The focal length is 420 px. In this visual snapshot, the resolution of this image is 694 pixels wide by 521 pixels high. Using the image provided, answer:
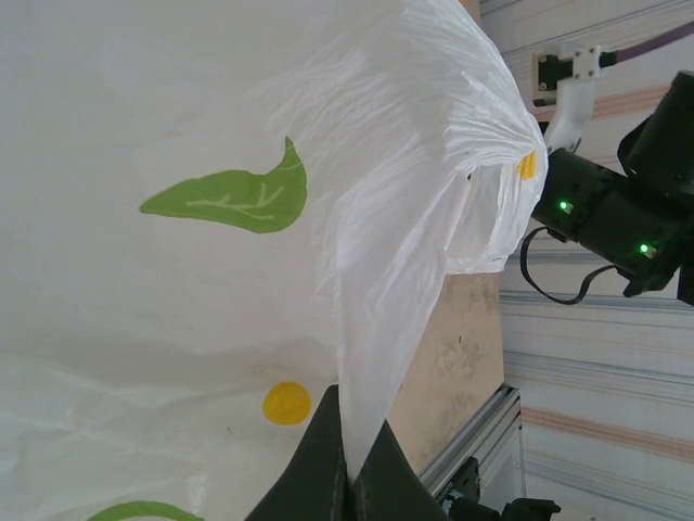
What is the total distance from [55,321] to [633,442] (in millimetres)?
813

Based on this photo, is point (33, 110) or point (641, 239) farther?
point (641, 239)

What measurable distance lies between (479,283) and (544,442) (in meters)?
0.36

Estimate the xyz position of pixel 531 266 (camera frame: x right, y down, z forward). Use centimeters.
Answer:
(32.7, 1.5, 72.8)

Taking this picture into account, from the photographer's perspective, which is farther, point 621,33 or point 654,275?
point 621,33

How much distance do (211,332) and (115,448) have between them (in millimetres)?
86

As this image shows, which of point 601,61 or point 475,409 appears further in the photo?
point 475,409

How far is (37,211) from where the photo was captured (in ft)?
0.71

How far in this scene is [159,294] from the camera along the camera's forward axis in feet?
0.86

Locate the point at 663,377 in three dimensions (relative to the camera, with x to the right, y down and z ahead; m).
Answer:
(0.486, 0.181, 0.633)

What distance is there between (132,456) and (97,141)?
0.18 metres

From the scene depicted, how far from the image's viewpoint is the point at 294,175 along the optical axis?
0.31 metres

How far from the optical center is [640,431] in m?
0.67

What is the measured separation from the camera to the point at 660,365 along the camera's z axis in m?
0.63

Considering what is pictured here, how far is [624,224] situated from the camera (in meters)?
0.28

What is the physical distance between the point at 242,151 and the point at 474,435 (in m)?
0.55

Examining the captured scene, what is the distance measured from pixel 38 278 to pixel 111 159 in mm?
77

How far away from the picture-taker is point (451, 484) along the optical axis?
56.5cm

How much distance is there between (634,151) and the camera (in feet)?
0.88

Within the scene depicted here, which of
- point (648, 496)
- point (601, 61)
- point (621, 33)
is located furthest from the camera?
point (648, 496)

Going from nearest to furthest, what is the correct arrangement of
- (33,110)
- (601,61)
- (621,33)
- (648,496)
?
(33,110)
(601,61)
(621,33)
(648,496)

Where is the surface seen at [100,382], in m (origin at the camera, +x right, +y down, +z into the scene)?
(-0.138, 0.071, 0.239)

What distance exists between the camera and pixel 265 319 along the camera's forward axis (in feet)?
1.03
